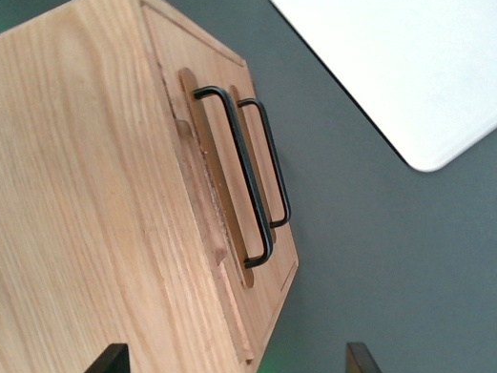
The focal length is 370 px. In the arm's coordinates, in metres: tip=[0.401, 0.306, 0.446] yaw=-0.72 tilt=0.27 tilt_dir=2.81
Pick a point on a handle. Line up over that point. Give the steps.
Handle: pixel (205, 92)
Where the gripper would land: (325, 191)
Error right in the picture ≈ -0.082 m
Error up in the picture ≈ 0.127 m
Picture right, in the arm's axes = (cos(yaw), sin(yaw)) = (cos(-0.72), sin(-0.72)) = (0.752, -0.659)
Picture up, in the arm's axes = (-sin(yaw), cos(yaw)) = (0.659, 0.752)
Move = error right × picture right + error up × picture up = -0.082 × (0.752, -0.659) + 0.127 × (0.659, 0.752) = (0.022, 0.150) m
Goal = tip + move = (0.401, 0.306) + (0.022, 0.150) = (0.423, 0.456) m
Distance to move = √(0.022² + 0.150²) = 0.152 m
Lined up to begin with (within 0.02 m)? 0.152 ≥ 0.02, so no
